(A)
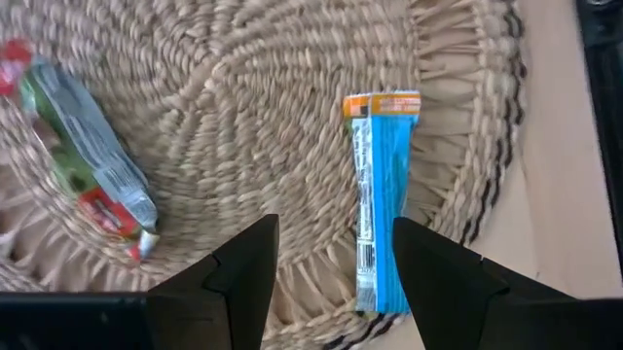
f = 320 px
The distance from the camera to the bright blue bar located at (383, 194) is 17 cm.
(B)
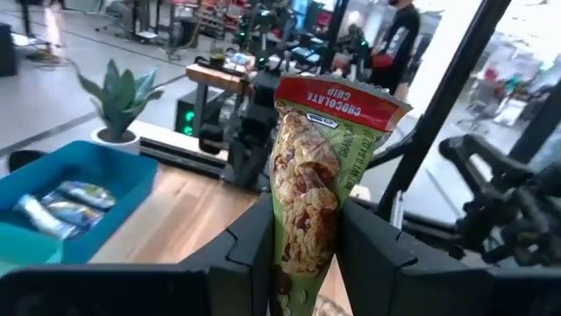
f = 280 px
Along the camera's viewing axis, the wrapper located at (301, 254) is 8 cm out.
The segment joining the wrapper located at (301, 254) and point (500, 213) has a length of 83 cm.
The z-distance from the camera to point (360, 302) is 8 cm.
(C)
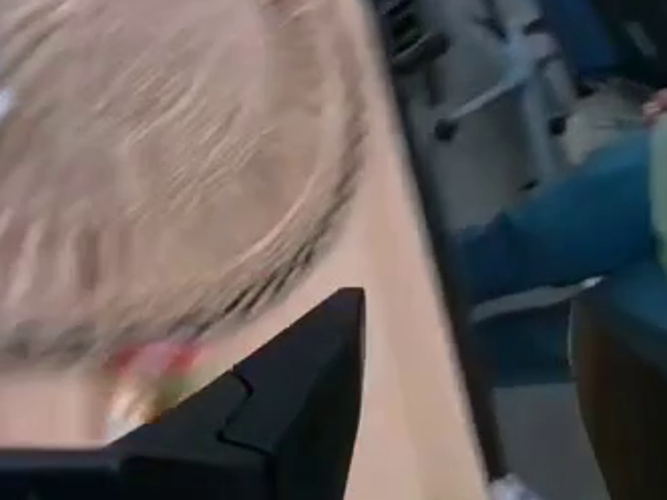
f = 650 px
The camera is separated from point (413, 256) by 40 cm.
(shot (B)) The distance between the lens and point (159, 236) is 54 cm.
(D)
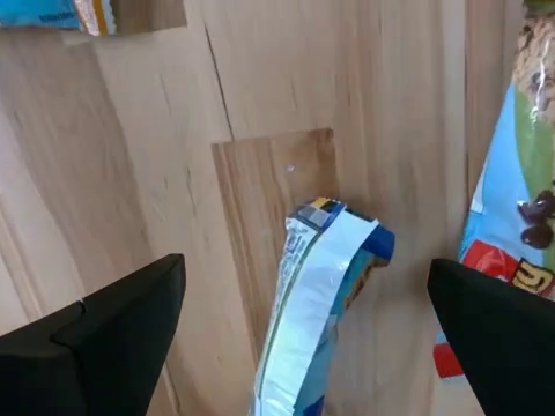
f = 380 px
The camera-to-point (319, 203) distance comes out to 12 cm.
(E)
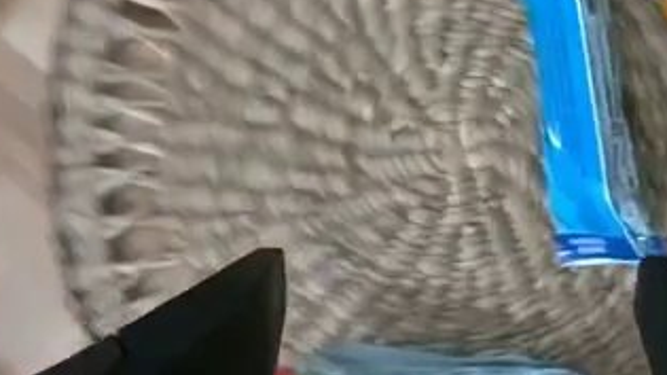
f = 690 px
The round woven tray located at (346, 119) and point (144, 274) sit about 12 cm from each other.
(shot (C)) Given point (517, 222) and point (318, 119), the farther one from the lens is point (517, 222).
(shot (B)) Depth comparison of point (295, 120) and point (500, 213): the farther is point (500, 213).
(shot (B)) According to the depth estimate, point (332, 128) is 9 cm from the camera.
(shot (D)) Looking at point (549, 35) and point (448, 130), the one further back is point (448, 130).
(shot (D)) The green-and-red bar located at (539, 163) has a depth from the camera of 10 cm.
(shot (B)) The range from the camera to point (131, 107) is 60 cm.
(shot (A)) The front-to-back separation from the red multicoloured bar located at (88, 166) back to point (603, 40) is 3 cm.
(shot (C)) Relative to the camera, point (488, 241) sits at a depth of 130 cm.
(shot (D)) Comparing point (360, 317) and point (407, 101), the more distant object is point (360, 317).
